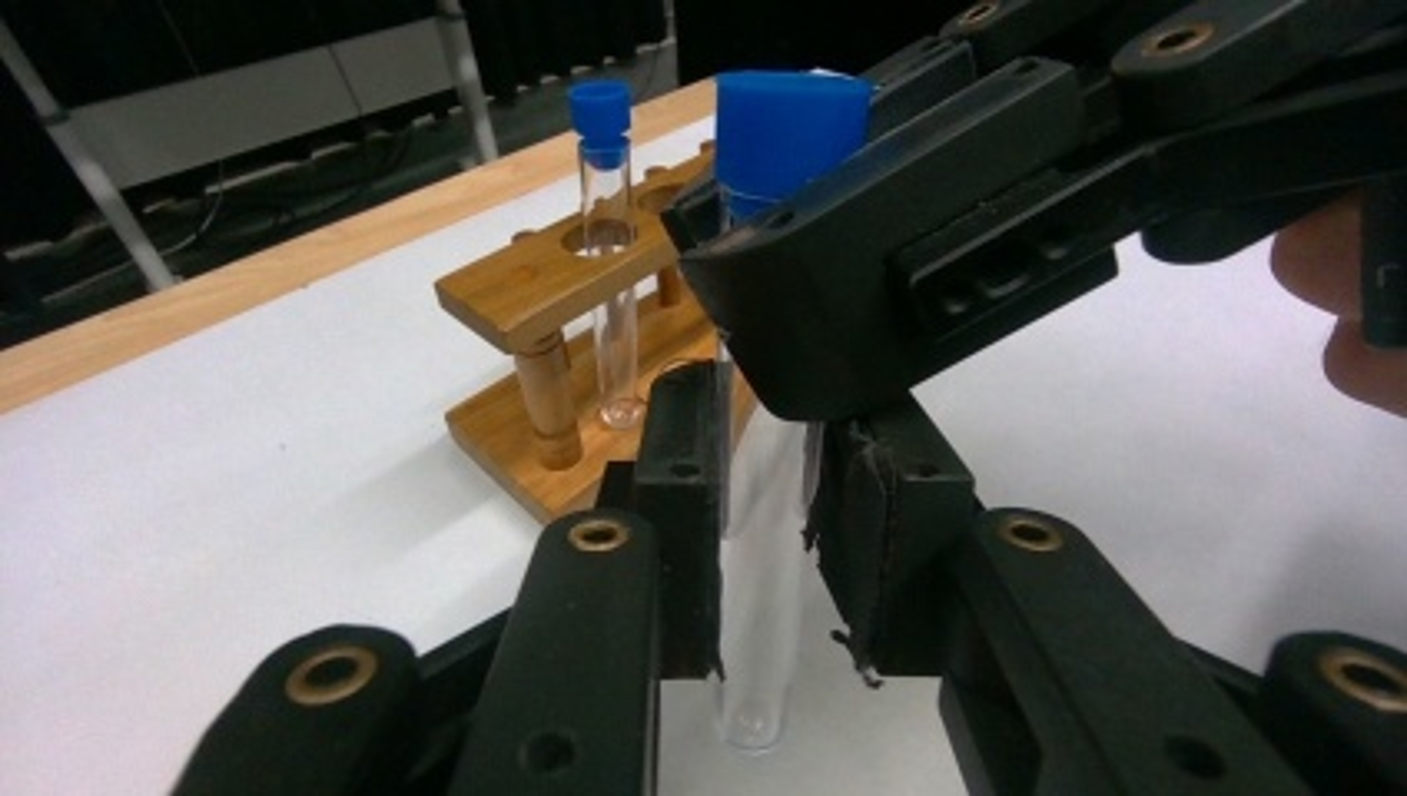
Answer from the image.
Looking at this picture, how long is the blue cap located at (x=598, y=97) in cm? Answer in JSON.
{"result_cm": 2}
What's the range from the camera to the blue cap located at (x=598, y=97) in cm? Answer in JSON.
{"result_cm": 19}
